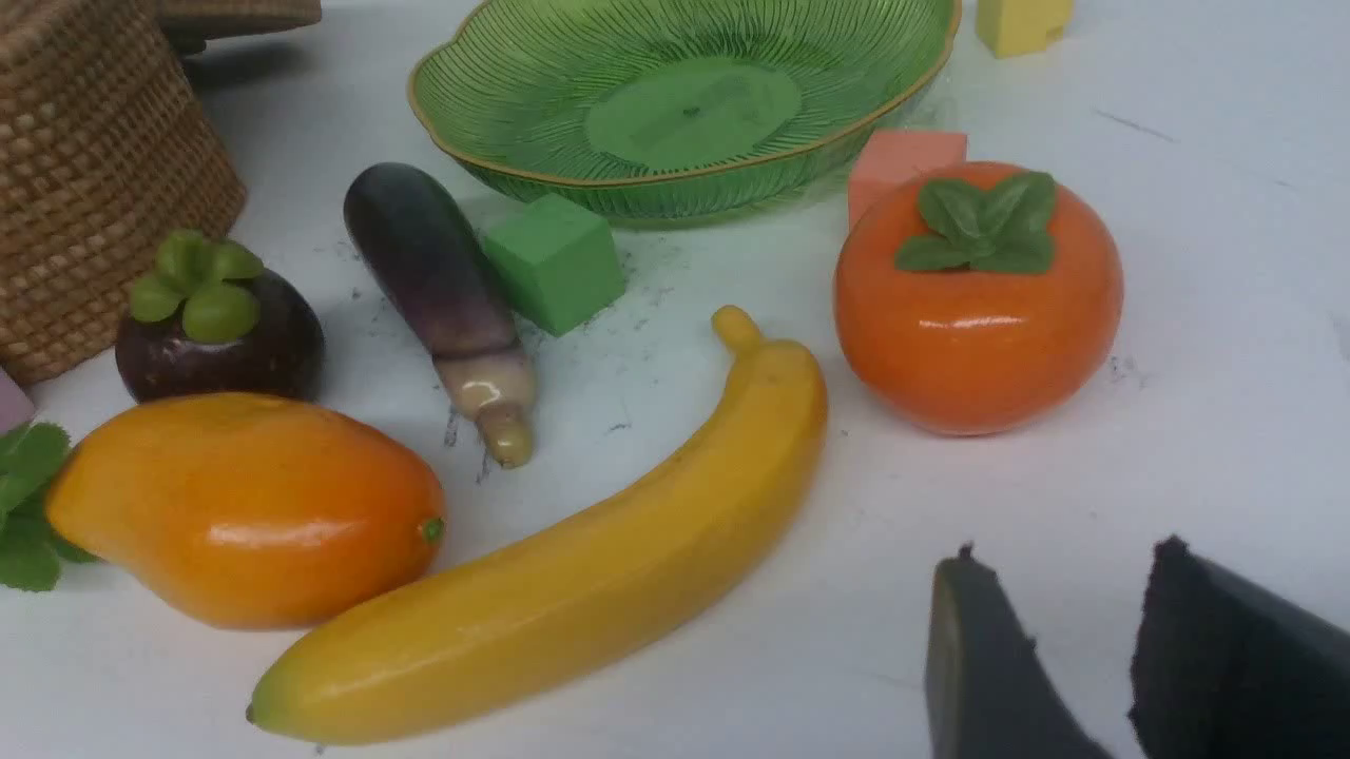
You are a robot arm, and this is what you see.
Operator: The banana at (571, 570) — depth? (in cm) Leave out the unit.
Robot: 23.0
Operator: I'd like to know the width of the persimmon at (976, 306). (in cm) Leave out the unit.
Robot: 7.9
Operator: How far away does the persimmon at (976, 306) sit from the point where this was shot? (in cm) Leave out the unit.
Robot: 25.5
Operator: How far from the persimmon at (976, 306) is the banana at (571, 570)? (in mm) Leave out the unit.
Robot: 126
